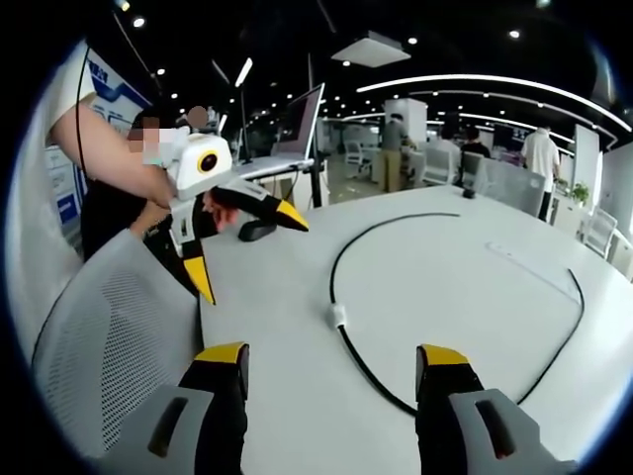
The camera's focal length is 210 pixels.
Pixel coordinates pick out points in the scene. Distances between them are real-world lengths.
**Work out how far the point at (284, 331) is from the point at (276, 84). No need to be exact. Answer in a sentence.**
A straight line from the point at (284, 331) to the point at (276, 84) would be 5.13 m long.

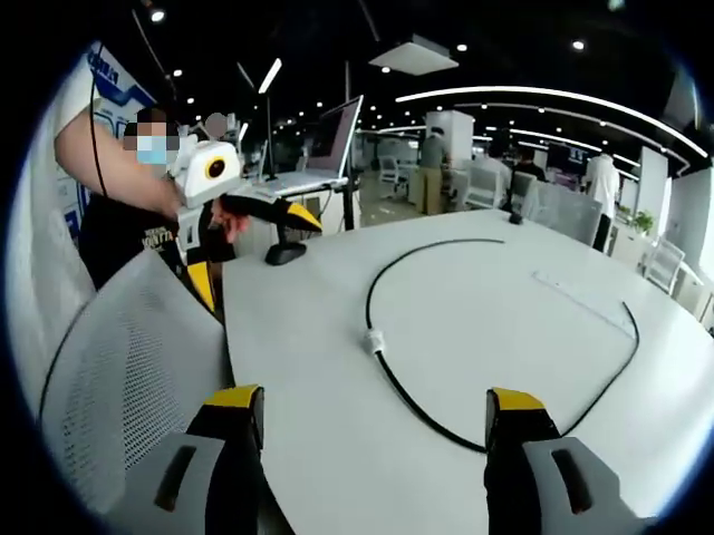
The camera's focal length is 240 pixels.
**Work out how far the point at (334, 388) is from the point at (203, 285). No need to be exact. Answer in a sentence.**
A straight line from the point at (334, 388) to the point at (203, 285) would be 0.17 m long.

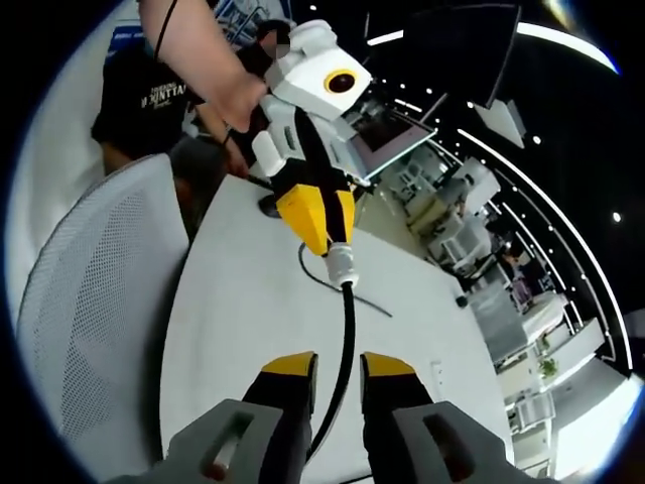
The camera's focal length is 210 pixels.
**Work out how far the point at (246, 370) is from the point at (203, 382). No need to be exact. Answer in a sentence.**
A straight line from the point at (246, 370) to the point at (203, 382) would be 0.06 m long.

